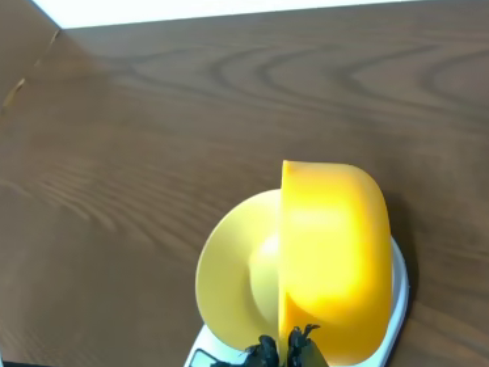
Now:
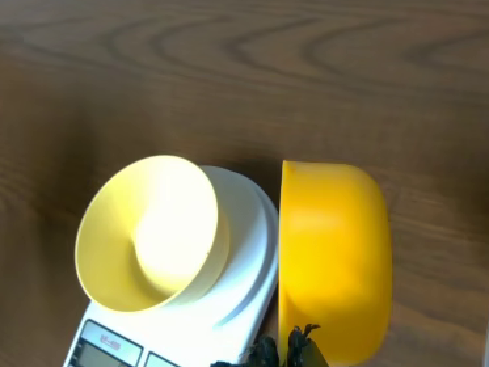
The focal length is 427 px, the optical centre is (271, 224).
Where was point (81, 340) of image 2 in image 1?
out of view
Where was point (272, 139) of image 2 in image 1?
[389, 172]
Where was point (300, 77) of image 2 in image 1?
[419, 107]
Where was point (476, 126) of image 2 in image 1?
out of view
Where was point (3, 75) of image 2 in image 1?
[116, 104]
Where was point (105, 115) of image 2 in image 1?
[213, 143]
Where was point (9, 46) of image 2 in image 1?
[122, 77]
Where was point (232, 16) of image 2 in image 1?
[342, 44]
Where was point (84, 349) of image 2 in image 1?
out of view
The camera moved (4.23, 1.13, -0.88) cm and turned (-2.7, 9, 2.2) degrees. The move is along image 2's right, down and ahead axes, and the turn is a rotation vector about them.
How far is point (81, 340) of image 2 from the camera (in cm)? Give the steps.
In image 1: out of view, so can't triangulate
Depth ≈ 36.2 cm
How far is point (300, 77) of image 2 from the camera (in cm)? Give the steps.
In image 1: (419, 107)
Lens distortion: small
With the camera's turn undone = (419, 107) rotated by (2.7, -9, -2.2) degrees = (344, 86)
Shift in x = 344 - 300 = 44 px
Pixels from centre = 344 - 271 = 73 px
Depth = (focal length × move right - pixels from centre × move ahead) / shift = (427 × 4.23 - 73 × (-0.88)) / 44 = (1806.21 - (-64.24)) / 44 = 1870.45 / 44 = 42.5 cm
